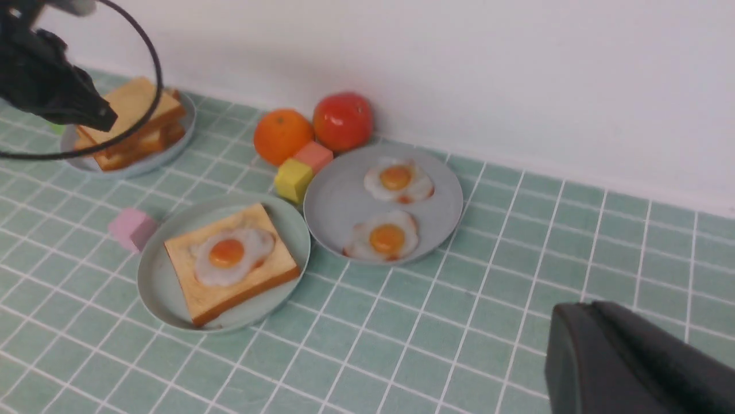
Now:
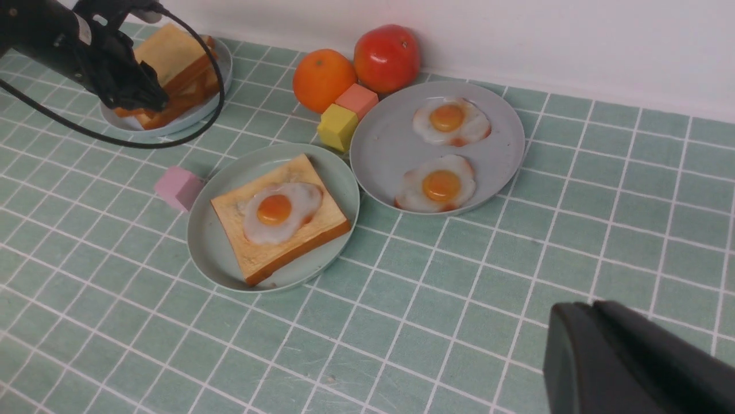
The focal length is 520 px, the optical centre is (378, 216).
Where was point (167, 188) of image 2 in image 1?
[121, 229]
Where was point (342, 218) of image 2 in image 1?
[292, 264]
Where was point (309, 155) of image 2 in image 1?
[264, 204]
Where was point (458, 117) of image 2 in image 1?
[405, 178]
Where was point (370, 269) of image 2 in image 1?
[315, 313]
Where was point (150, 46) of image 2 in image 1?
[118, 94]
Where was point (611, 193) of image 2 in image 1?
[537, 252]
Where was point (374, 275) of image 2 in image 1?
[319, 320]
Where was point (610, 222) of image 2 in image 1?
[534, 278]
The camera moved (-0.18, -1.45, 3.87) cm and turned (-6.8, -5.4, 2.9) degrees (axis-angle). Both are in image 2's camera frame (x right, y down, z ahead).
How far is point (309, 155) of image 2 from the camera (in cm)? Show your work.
In image 1: (264, 204)
Lens distortion: small
Without the rotation = (264, 204) rotated by (6.8, 5.4, -2.9) degrees = (312, 147)
Parallax in y = 147 - 155 = -8 px, too small to triangulate
Depth by eye ≈ 59.9 cm
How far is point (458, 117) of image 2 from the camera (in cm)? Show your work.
In image 1: (405, 178)
Lens distortion: small
Without the rotation = (405, 178) rotated by (6.8, 5.4, -2.9) degrees = (452, 112)
Parallax in x = 452 - 458 = -6 px, too small to triangulate
Depth by eye ≈ 59.4 cm
